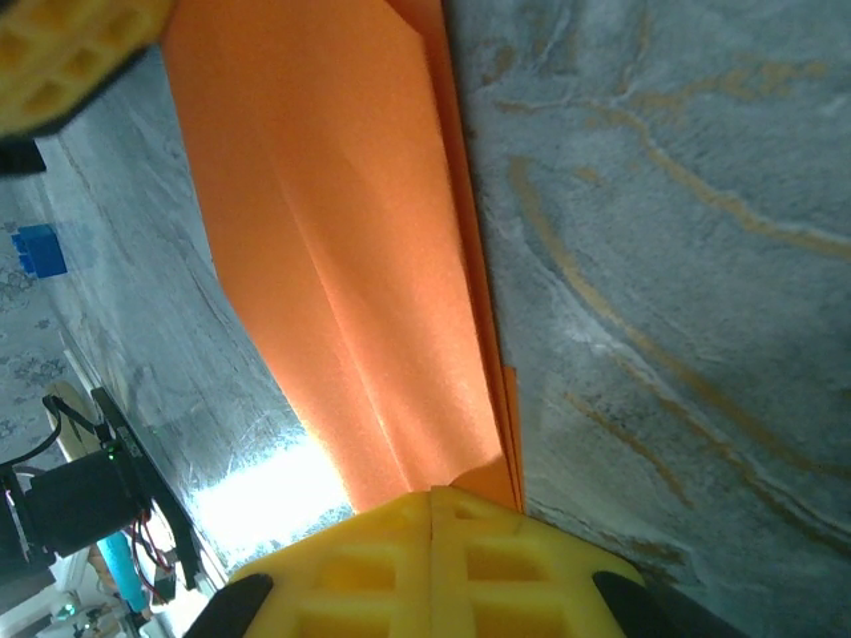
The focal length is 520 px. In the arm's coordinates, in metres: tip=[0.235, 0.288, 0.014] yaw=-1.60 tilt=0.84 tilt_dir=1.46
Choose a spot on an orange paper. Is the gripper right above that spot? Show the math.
Orange paper: pixel (317, 105)
Where the gripper would land: (444, 508)
Error right in the image ≈ -0.026 m
Error up in the image ≈ 0.069 m
Image right, in the arm's axes = (cos(yaw), sin(yaw)) = (cos(-1.60), sin(-1.60)) = (-0.029, -1.000)
Image up, in the arm's axes = (-sin(yaw), cos(yaw)) = (1.000, -0.029)
Move = error right × image right + error up × image up = -0.026 × (-0.029, -1.000) + 0.069 × (1.000, -0.029) = (0.070, 0.024) m
New position = tip + move = (0.235, 0.288) + (0.070, 0.024) = (0.305, 0.312) m
Length of the move = √(0.070² + 0.024²) = 0.074 m
Lined up (within 0.02 m)? 0.074 ≥ 0.02, so no
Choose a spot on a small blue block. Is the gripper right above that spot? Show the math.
Small blue block: pixel (36, 242)
Where the gripper would land: (444, 508)
Error right in the image ≈ -0.414 m
Error up in the image ≈ -0.014 m (measured in the arm's xy plane; from this camera angle, the point appears above the landing spot)
Image right, in the arm's axes = (cos(yaw), sin(yaw)) = (cos(-1.60), sin(-1.60)) = (-0.029, -1.000)
Image up, in the arm's axes = (-sin(yaw), cos(yaw)) = (1.000, -0.029)
Move = error right × image right + error up × image up = -0.414 × (-0.029, -1.000) + (-0.014) × (1.000, -0.029) = (-0.002, 0.414) m
New position = tip + move = (0.235, 0.288) + (-0.002, 0.414) = (0.233, 0.702) m
Length of the move = √((-0.002)² + 0.414²) = 0.414 m
Lined up (within 0.02 m)? 0.414 ≥ 0.02, so no
